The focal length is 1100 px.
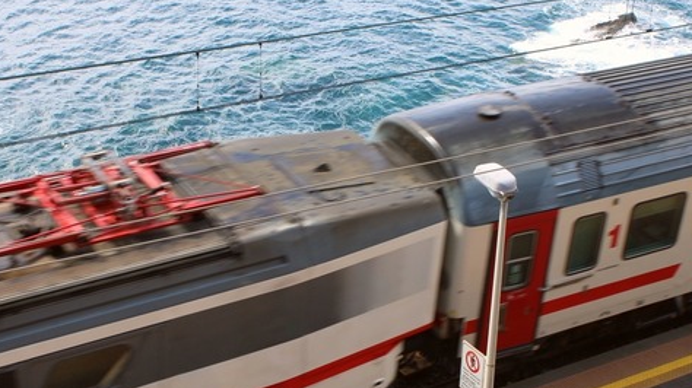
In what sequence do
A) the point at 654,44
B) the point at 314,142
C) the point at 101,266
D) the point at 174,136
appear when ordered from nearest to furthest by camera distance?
1. the point at 101,266
2. the point at 314,142
3. the point at 174,136
4. the point at 654,44

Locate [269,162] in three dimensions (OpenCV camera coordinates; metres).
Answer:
(-0.99, -0.41, 14.28)

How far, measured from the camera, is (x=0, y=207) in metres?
12.9

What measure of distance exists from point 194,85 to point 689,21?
2087 centimetres

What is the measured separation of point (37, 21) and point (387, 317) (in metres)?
34.2

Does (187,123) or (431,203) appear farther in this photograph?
(187,123)

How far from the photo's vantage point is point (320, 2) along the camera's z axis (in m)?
47.0

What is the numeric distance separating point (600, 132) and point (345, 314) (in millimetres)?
4738

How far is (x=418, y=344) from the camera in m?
15.1

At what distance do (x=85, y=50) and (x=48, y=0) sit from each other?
6.08 metres

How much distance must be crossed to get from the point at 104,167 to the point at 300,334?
3.19 metres

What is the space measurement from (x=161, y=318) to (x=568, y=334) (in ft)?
22.9

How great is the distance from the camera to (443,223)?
14.0 m

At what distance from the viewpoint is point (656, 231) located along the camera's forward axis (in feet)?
52.6

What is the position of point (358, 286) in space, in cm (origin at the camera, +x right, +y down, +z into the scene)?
(15, 113, 1350)

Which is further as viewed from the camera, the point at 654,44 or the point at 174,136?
the point at 654,44

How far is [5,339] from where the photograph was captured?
11229 millimetres

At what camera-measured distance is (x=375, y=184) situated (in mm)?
14037

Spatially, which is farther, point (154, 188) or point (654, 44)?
point (654, 44)

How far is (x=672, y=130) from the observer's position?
15854 mm

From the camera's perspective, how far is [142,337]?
12044 mm

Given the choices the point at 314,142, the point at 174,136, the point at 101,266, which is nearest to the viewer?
the point at 101,266

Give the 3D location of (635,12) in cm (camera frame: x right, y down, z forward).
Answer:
(1232, -773, 4690)
